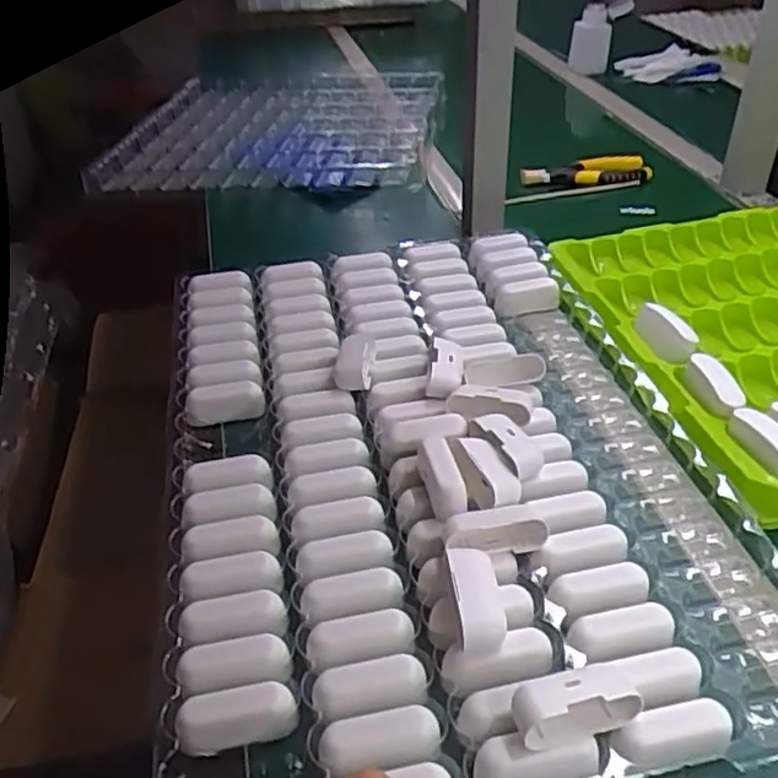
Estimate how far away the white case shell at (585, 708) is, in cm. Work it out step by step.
Edges: (514, 722), (635, 687)
Real span ≈ 6.5 cm
Apparent span = √((635 − 514)² + (722 − 687)²) = 126 px
Focal length ≈ 740 px
Distance = focal length × real span ÷ apparent span = 740 × 6.5 ÷ 126 = 38.2 cm
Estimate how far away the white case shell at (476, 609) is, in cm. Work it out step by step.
Edges: (468, 548), (488, 654)
Real span ≈ 6.3 cm
Apparent span = √((488 − 468)² + (654 − 548)²) = 108 px
Distance = focal length × real span ÷ apparent span = 740 × 6.3 ÷ 108 = 43.2 cm
